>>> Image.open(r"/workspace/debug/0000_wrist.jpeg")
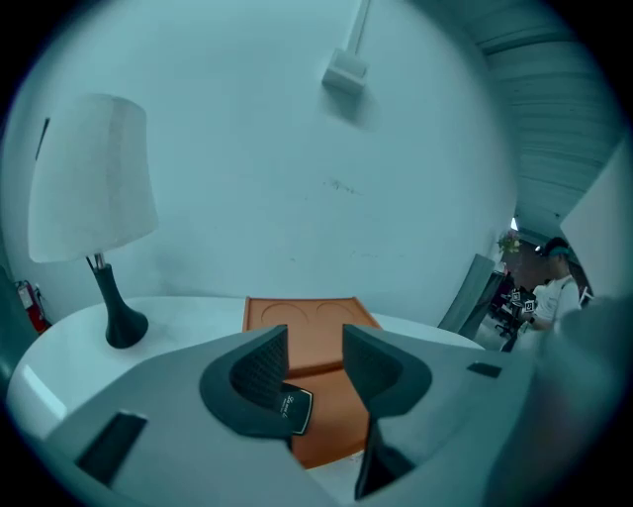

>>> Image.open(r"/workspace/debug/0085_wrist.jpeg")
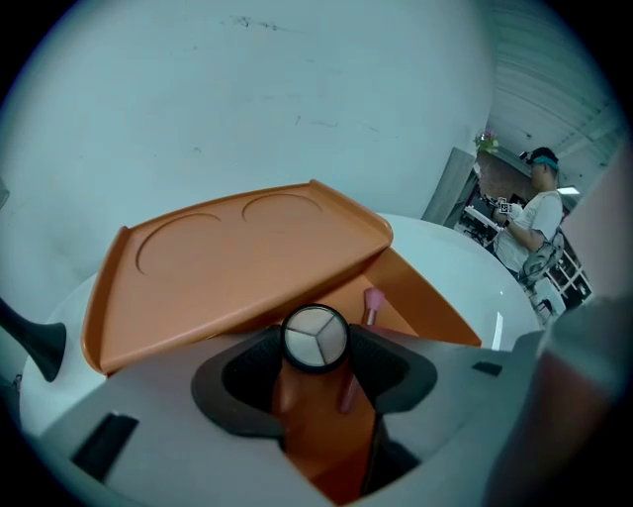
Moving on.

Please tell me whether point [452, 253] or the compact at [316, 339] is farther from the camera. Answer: Point [452, 253].
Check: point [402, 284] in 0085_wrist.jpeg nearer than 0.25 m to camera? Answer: Yes.
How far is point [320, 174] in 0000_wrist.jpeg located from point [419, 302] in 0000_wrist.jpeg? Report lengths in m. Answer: 0.679 m.
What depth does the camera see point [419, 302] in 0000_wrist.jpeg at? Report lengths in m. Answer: 0.593 m.
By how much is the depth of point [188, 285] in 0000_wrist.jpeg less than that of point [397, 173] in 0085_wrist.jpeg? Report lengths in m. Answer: 0.110 m.
